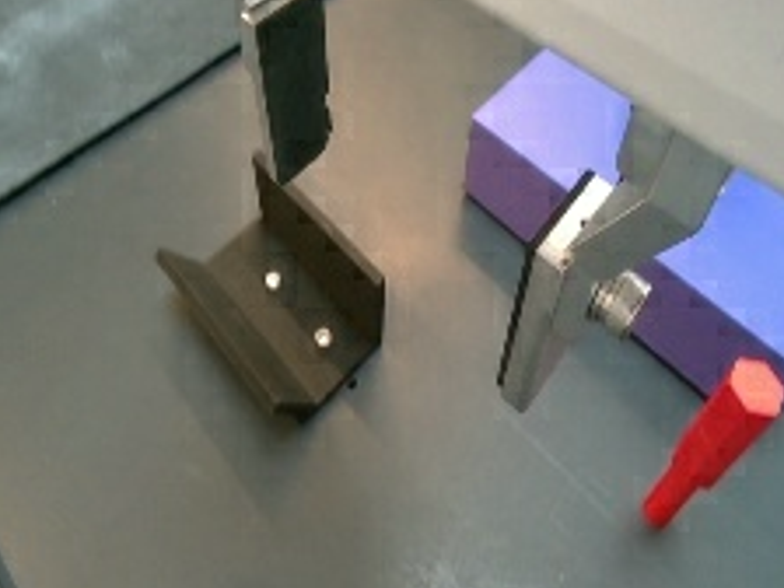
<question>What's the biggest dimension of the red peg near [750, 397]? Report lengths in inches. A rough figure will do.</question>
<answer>Roughly 4 inches at its longest.</answer>
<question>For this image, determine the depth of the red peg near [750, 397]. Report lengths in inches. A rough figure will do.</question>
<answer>Roughly 9 inches.</answer>
